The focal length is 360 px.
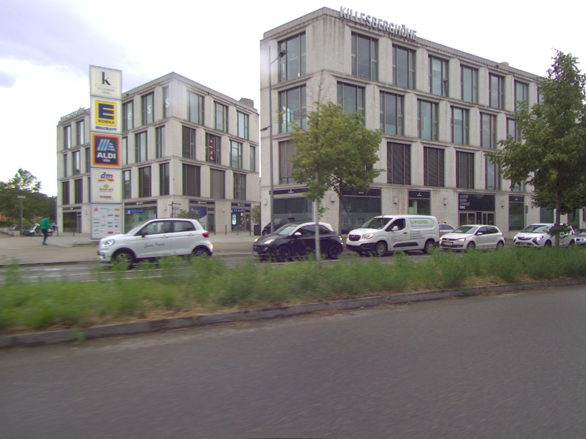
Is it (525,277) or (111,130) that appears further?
(111,130)

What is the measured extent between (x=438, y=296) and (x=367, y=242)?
822 centimetres

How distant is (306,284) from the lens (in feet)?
21.9

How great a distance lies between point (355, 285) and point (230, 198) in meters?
39.8

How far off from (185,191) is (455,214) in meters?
27.6

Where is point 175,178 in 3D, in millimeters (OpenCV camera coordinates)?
(-12366, -4182, 37898)

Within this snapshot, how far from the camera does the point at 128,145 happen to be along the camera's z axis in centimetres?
4234

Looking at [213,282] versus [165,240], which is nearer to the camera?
[213,282]

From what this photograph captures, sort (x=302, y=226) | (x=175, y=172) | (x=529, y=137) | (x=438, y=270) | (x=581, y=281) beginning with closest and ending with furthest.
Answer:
(x=438, y=270)
(x=581, y=281)
(x=529, y=137)
(x=302, y=226)
(x=175, y=172)

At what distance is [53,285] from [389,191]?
2692cm

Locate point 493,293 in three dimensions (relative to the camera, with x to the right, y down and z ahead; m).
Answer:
(4.33, 1.55, 7.86)

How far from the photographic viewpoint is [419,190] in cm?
3135

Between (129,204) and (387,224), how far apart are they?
35157 mm

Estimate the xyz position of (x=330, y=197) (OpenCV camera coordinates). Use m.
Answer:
(2.78, -1.53, 26.78)

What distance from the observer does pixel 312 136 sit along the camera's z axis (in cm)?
819

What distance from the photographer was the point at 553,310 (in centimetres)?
646

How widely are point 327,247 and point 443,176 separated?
22720 mm

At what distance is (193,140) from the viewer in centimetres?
4051

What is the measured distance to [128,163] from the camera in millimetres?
42511

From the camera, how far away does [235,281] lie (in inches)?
231

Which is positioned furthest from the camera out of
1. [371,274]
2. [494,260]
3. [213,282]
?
[494,260]

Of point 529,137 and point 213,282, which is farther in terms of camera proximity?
point 529,137

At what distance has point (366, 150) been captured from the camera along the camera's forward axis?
1833 centimetres
